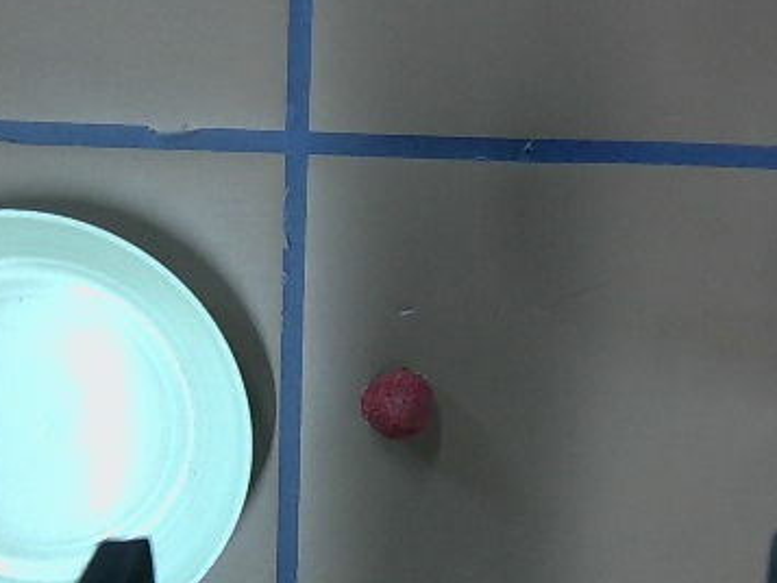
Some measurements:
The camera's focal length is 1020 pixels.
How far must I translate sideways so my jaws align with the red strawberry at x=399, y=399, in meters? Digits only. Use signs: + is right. -0.012
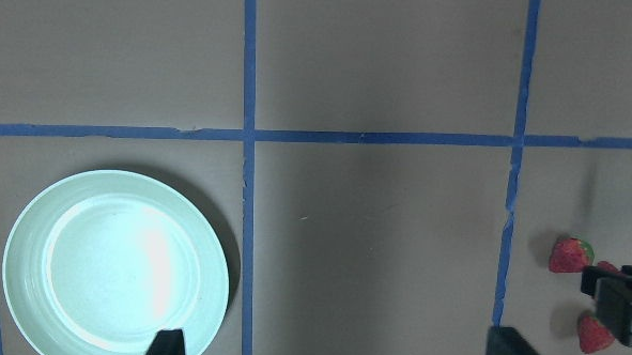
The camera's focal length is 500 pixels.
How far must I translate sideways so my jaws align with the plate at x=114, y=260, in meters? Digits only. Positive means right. -0.184
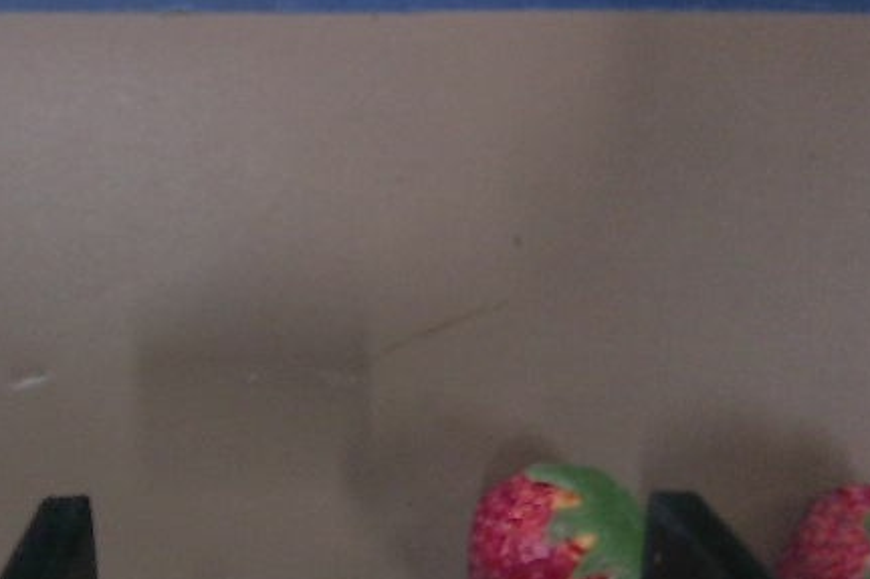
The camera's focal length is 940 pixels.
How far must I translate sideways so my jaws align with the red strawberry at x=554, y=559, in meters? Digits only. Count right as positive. 0.031
